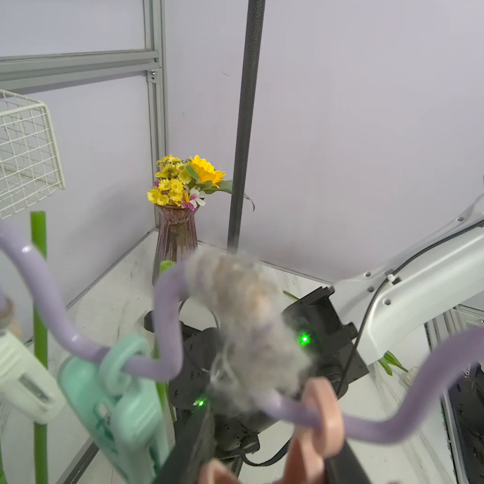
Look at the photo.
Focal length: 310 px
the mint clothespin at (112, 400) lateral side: left
